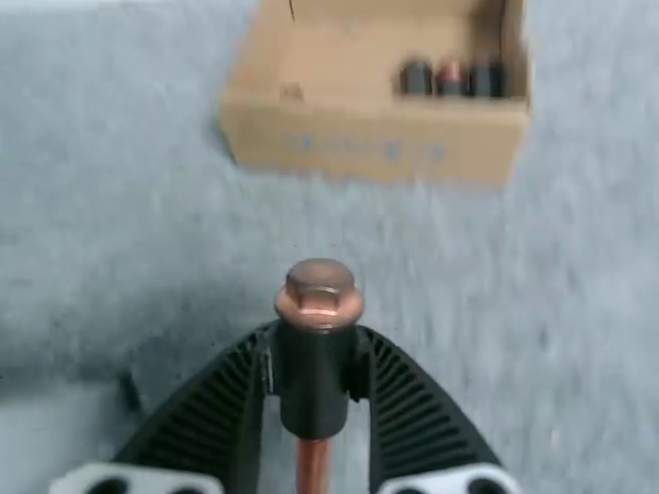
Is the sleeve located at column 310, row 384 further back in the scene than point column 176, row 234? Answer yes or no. No
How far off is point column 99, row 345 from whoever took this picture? Depth: 22.8 centimetres.
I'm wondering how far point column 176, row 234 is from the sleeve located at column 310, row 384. Close to 17.7 centimetres.
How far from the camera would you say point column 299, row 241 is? 24.8 centimetres, roughly.
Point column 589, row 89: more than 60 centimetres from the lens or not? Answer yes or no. No
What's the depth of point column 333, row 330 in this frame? 10.5 centimetres or so.
